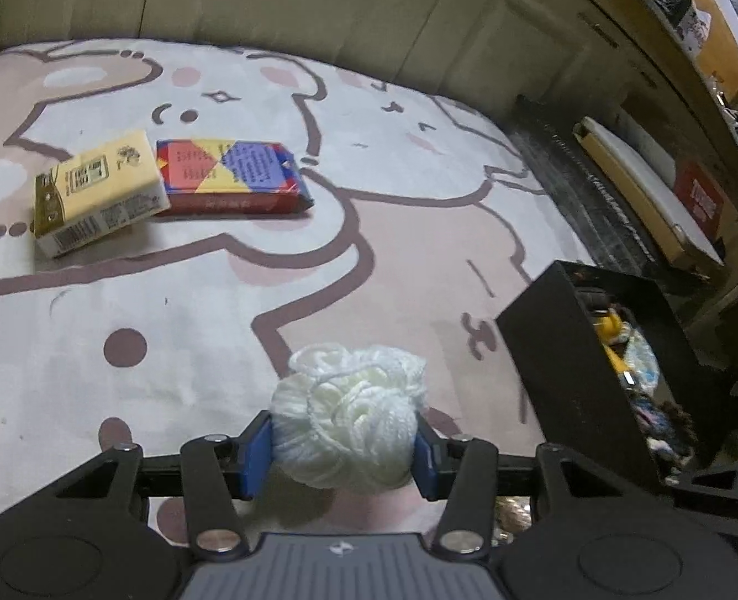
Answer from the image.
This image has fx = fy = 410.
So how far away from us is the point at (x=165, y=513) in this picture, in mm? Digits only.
131
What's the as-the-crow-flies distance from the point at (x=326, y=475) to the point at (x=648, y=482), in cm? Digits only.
18.6
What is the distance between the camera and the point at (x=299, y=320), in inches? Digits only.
8.5
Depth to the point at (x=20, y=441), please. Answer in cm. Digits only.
11.7
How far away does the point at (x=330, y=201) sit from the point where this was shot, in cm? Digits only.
29.1
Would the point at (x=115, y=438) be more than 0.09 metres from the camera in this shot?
Yep.
